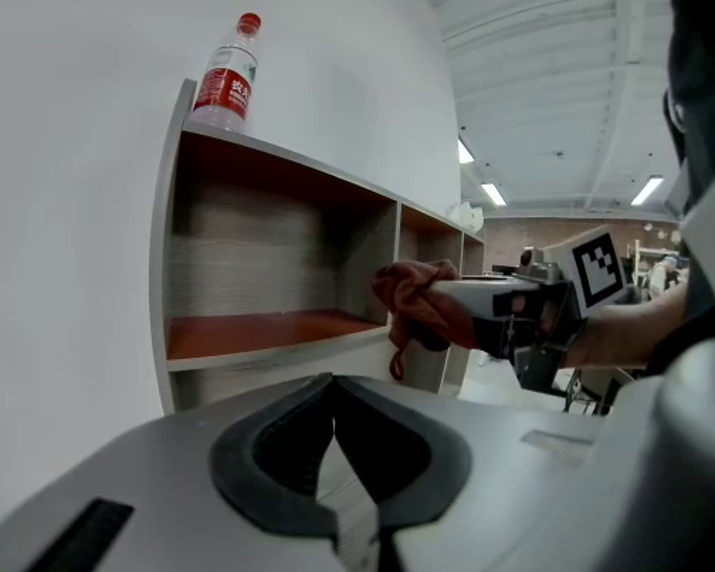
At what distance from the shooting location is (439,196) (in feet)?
2.333

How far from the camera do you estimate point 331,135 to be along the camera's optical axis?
36.7 cm

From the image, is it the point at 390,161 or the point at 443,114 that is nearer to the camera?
the point at 390,161

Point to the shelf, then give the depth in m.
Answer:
[283, 162], 0.199 m

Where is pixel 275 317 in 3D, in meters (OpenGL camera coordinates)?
(-0.128, -0.051, -0.322)

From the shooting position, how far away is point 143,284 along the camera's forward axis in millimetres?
199

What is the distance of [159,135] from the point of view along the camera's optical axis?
17.3cm

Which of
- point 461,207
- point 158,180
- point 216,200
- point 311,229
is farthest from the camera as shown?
point 461,207

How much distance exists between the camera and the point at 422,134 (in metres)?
0.602

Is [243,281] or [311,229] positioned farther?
[311,229]

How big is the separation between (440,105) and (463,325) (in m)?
0.952

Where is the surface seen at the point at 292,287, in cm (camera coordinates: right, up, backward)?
(-11.2, -0.3, -36.1)

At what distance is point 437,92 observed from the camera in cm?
68.0

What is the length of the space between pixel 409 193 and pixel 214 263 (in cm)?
52.4

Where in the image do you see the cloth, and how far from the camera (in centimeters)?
(417, 307), 20.2 centimeters

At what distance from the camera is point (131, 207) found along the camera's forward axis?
0.171 metres

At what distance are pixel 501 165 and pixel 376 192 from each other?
418.2 centimetres

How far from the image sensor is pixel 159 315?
0.131m
